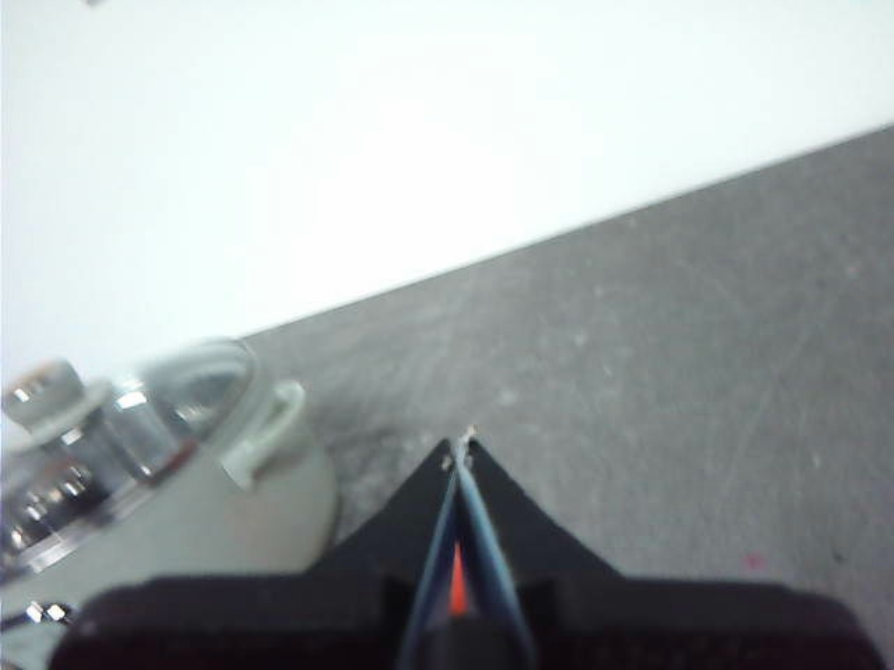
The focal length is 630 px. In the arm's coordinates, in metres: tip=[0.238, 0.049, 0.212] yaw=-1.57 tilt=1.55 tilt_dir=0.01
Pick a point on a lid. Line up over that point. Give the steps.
Lid: pixel (85, 480)
Where the gripper would land: below the image
Gap right in the image ~ -0.327 m
Gap up in the image ~ 0.276 m
Image right, in the arm's axes = (cos(yaw), sin(yaw)) = (cos(-1.57), sin(-1.57)) = (0.001, -1.000)
Image up, in the arm's axes = (-sin(yaw), cos(yaw)) = (1.000, 0.001)
Move = gap right * image right + gap up * image up = -0.327 * (0.001, -1.000) + 0.276 * (1.000, 0.001) = (0.276, 0.327) m
Goal = tip + move = (0.238, 0.049) + (0.276, 0.327) = (0.514, 0.376) m
Distance to move = sqrt(0.276**2 + 0.327**2) = 0.428 m
Already lined up (within 0.02 m)? 0.428 >= 0.02, so no
